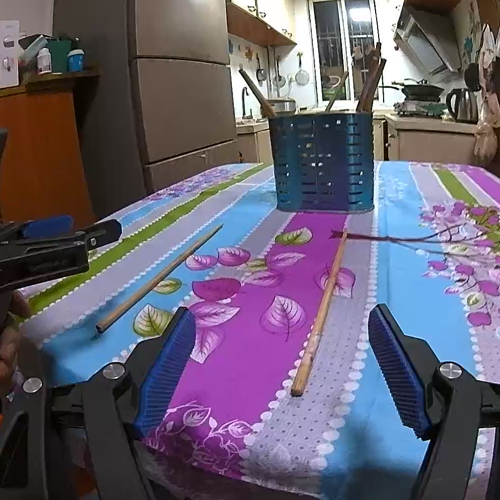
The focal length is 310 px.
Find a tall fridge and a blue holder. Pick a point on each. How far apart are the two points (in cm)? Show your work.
Tall fridge: at (145, 7), depth ≈ 71.7 cm
Blue holder: at (324, 162), depth ≈ 40.7 cm
Difference across the image ≈ 78.8 cm
Depth difference = 71.7 - 40.7 = 31.0 cm
Straight-line distance = √(difference across the image² + depth difference²) = √(78.8² + 31.0²) = 84.7 cm
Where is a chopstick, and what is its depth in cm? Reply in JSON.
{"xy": [194, 247], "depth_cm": 35.2}
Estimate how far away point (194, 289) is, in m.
0.270
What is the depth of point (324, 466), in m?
0.109
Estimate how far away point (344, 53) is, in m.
3.085
